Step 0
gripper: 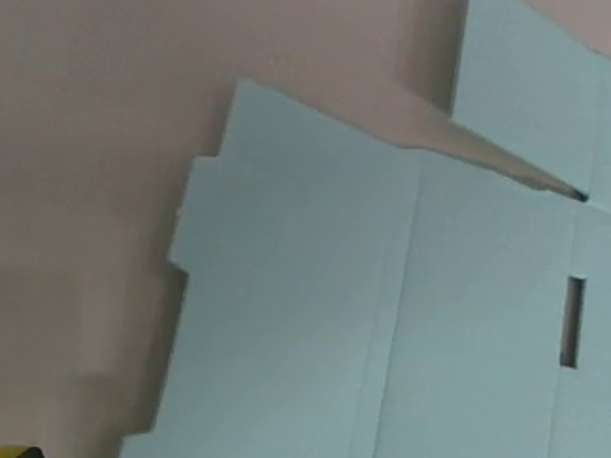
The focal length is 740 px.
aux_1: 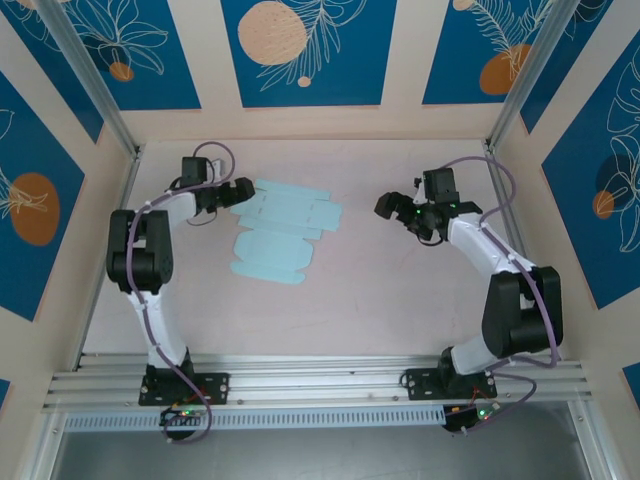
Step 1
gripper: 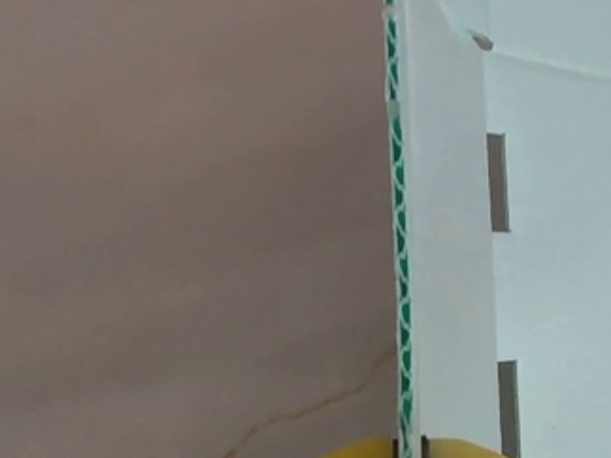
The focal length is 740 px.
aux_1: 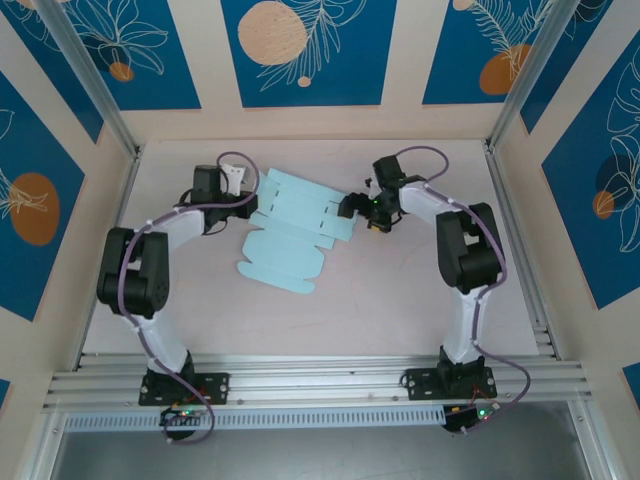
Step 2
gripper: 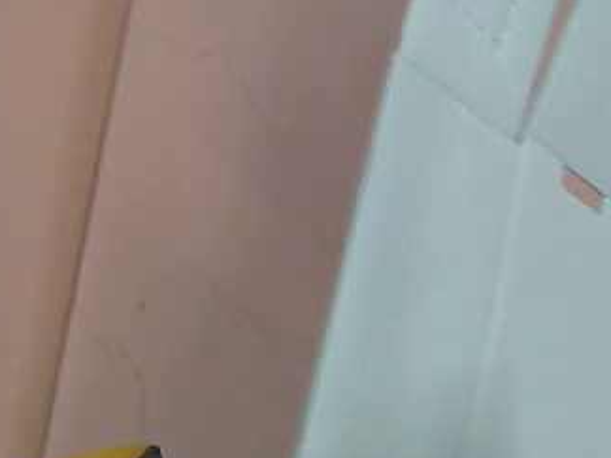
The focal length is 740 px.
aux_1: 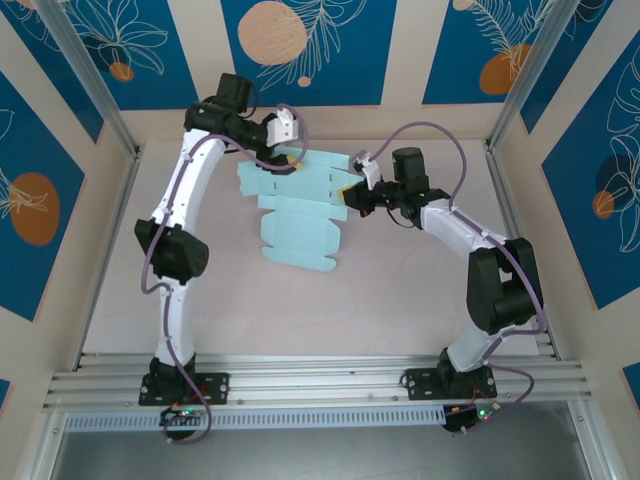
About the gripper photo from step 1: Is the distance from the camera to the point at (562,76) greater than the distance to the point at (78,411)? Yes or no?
No
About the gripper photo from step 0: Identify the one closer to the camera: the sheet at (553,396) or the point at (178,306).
The closer one is the point at (178,306).
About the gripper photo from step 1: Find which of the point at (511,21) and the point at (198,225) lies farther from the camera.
My answer is the point at (198,225).
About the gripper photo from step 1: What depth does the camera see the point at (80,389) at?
Maybe 183 mm.
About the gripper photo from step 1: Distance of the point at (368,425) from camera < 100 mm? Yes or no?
No
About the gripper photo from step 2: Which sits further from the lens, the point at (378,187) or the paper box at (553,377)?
The paper box at (553,377) lies farther out.
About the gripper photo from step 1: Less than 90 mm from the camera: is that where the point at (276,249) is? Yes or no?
No
